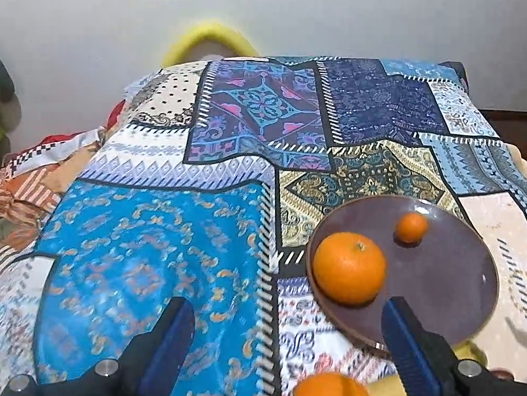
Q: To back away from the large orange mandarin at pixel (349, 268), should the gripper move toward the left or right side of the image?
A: left
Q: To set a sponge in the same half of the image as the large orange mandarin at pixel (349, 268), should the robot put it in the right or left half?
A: right
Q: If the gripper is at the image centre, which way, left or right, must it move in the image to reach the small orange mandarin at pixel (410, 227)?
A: right
